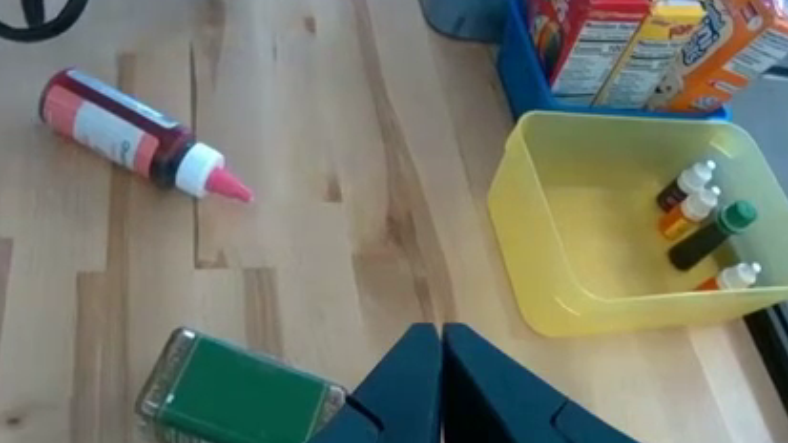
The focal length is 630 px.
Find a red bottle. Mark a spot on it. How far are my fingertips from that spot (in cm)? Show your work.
Where the fingertips would meet: pixel (452, 359), depth ≈ 10.9 cm
Red bottle: pixel (121, 125), depth ≈ 32.3 cm
Forward = object depth - fingertip depth = 32.3 - 10.9 = 21.4 cm
Right of the fingertips ≈ -15.2 cm
Down from the fingertips ≈ -8.5 cm
Total distance = √(forward² + right² + down²) = √(21.4² + (-15.2)² + (-8.5)²) = 27.6 cm
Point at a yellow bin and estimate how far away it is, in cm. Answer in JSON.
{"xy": [550, 235], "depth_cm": 33.1}
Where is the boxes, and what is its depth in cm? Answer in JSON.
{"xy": [645, 25], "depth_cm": 36.7}
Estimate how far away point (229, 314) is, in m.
0.324
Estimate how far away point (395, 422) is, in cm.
7.0
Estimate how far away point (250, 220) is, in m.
0.356
